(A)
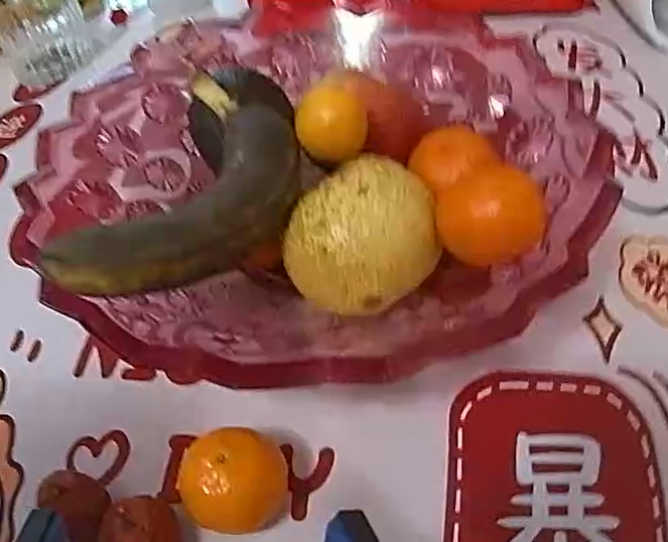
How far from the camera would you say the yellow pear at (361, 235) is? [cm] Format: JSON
{"estimate_cm": 23.6}
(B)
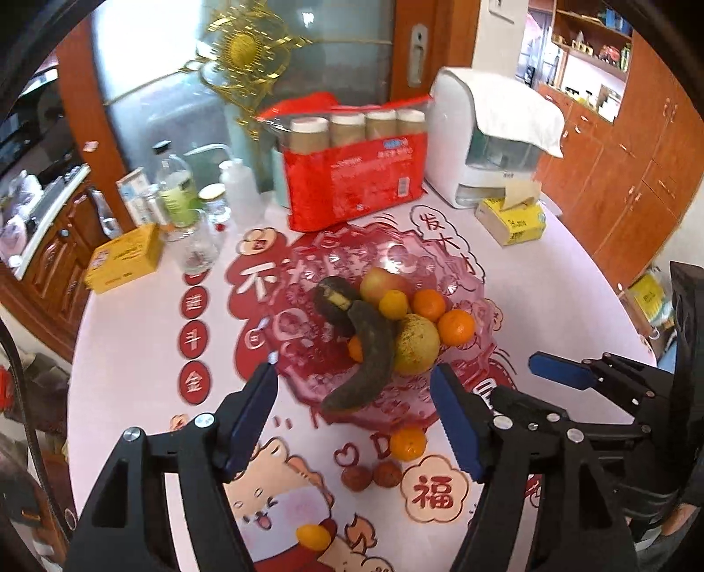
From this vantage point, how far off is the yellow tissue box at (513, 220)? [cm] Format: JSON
{"estimate_cm": 43.9}
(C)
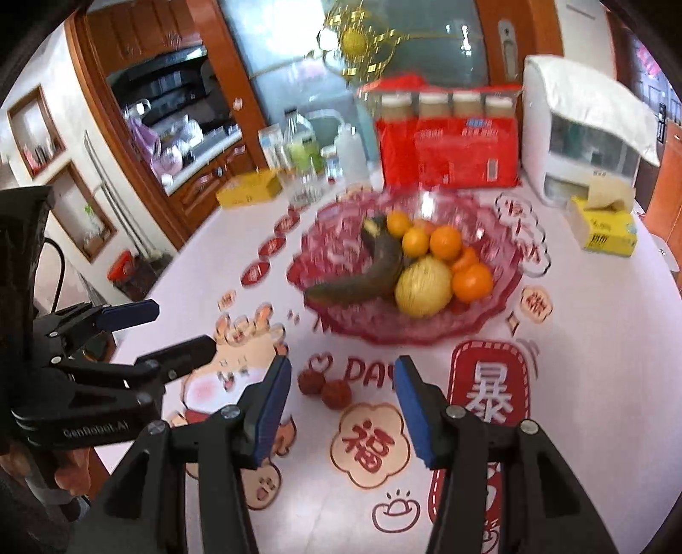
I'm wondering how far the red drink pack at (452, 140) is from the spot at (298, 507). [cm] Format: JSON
{"estimate_cm": 57.4}
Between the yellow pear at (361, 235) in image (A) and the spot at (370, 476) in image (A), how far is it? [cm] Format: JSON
{"estimate_cm": 9.3}
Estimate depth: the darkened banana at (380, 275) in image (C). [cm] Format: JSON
{"estimate_cm": 26.7}
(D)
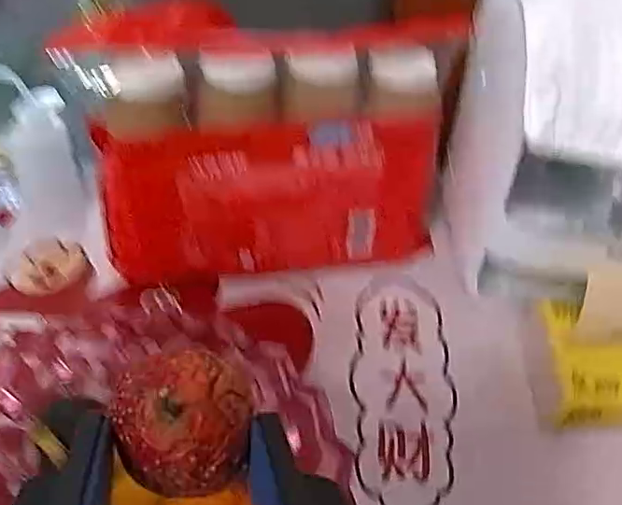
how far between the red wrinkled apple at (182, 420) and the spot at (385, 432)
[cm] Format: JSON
{"estimate_cm": 33.5}
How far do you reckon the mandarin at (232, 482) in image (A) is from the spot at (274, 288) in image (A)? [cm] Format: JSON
{"estimate_cm": 11.1}
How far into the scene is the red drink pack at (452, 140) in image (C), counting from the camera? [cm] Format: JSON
{"estimate_cm": 37.5}
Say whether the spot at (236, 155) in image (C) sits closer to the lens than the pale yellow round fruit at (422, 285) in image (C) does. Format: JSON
{"estimate": false}
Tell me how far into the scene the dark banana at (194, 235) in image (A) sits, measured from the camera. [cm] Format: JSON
{"estimate_cm": 22.1}
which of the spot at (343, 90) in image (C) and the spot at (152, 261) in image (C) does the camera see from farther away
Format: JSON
{"estimate": "spot at (152, 261) in image (C)"}
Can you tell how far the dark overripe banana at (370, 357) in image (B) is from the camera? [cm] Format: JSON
{"estimate_cm": 26.3}
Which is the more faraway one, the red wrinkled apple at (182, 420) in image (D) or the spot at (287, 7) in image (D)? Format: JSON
{"estimate": "spot at (287, 7) in image (D)"}
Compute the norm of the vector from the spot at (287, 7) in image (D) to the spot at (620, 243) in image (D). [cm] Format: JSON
{"estimate_cm": 37.4}
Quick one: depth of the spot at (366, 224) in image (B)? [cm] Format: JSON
{"estimate_cm": 48.7}
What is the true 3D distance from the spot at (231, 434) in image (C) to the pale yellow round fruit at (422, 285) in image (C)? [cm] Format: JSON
{"estimate_cm": 23.0}
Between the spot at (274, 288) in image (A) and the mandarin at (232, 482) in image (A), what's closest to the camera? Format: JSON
{"estimate": "mandarin at (232, 482) in image (A)"}
